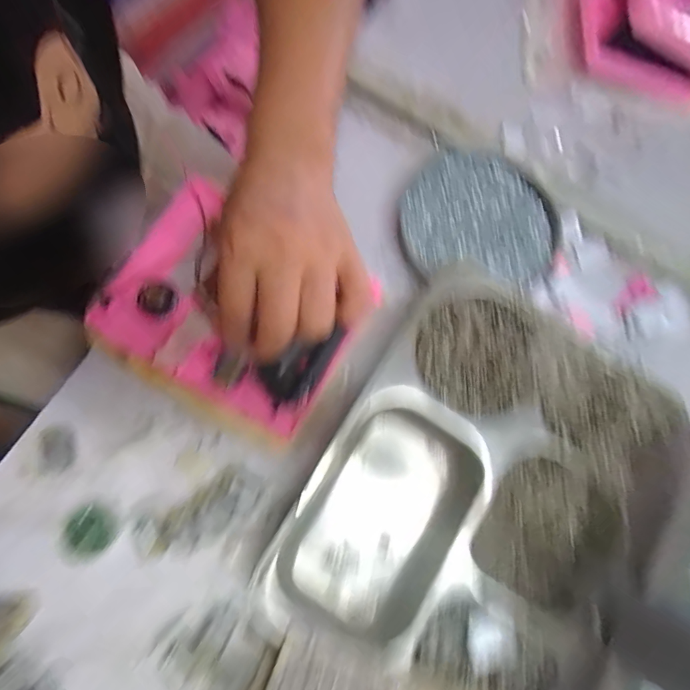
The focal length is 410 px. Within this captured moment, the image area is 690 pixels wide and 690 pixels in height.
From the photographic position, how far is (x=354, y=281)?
23.8 centimetres

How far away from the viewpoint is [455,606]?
274mm

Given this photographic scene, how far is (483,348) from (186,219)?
246 millimetres

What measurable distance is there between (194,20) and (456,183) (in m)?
0.961

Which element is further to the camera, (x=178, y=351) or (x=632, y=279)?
(x=632, y=279)

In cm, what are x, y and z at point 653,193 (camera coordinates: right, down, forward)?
(36.4, -17.8, 48.4)

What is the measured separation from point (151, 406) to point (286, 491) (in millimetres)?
120

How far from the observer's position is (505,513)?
0.957 ft

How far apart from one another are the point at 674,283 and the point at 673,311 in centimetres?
2.8

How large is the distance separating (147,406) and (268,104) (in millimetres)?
227

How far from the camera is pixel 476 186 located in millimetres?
360

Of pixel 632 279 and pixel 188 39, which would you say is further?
pixel 188 39

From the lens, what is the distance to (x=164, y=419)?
0.308 m

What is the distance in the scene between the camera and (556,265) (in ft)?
1.156

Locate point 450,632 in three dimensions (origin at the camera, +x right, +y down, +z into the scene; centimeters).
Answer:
(6.9, 18.8, 26.7)

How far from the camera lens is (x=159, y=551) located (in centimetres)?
27.9

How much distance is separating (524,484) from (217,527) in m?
0.220

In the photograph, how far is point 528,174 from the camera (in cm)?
36.4

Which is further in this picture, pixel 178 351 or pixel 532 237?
pixel 532 237

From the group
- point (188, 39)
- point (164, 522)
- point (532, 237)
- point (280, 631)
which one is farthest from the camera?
point (188, 39)

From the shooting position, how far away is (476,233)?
35.2 centimetres

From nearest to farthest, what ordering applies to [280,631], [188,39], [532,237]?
[280,631], [532,237], [188,39]

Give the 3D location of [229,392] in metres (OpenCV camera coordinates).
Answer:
(-0.080, 0.033, 0.284)
